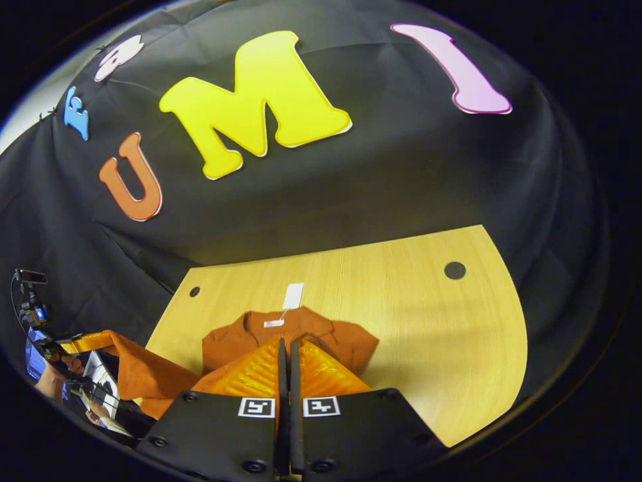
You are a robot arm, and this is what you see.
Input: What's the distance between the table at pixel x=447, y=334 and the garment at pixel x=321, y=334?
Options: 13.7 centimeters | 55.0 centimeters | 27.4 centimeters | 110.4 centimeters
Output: 27.4 centimeters
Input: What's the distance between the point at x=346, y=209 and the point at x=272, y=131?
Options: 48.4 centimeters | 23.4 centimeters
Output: 23.4 centimeters
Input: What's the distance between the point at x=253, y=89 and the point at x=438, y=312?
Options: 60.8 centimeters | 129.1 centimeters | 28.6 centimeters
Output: 60.8 centimeters
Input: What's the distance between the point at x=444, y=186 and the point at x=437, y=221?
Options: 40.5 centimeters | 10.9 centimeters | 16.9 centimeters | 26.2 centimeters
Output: 10.9 centimeters
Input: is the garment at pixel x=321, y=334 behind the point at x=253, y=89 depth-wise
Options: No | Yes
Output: Yes
